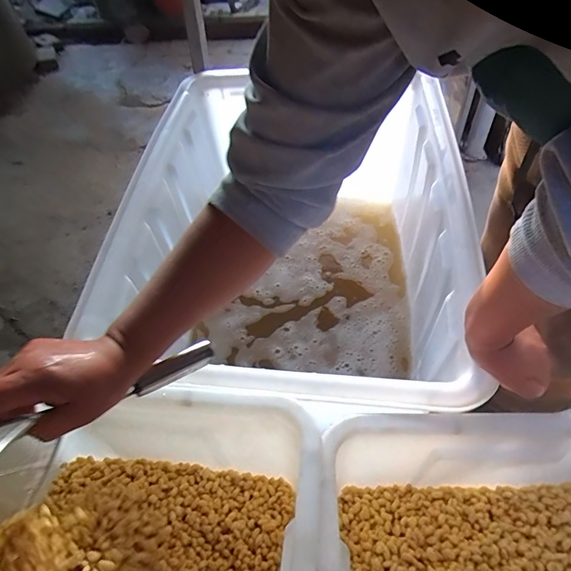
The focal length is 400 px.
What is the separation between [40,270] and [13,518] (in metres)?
1.436

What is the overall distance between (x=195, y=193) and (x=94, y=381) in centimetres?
81.3

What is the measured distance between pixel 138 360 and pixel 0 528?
0.227 m

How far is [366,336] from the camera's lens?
37.04 inches

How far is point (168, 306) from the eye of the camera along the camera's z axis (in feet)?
1.286

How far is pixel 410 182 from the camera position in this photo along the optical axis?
99.5 centimetres

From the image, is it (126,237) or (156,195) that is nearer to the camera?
(126,237)

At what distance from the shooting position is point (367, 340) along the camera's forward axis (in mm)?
934

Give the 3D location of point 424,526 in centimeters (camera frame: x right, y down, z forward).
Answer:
(18.5, 31.9, 53.0)

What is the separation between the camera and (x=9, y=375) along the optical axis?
0.310m

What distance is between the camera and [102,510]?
0.501 meters

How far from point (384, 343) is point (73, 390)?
0.719 m

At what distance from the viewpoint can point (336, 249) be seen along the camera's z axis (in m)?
1.128

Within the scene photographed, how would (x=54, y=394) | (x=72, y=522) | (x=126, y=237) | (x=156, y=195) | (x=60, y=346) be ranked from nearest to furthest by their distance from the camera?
(x=54, y=394)
(x=60, y=346)
(x=72, y=522)
(x=126, y=237)
(x=156, y=195)

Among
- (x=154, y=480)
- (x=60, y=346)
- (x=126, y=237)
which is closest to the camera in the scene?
(x=60, y=346)

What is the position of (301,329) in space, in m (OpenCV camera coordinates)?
(0.038, 0.107, 0.972)

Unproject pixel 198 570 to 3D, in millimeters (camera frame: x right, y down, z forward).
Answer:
(-105, 345, 485)

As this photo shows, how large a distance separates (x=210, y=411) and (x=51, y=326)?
1.237 metres

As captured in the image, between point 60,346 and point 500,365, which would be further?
point 500,365

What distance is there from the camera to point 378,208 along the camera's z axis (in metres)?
1.215

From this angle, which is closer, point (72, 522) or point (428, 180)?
point (72, 522)

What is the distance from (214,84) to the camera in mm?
1023

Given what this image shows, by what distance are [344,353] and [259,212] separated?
58.0cm
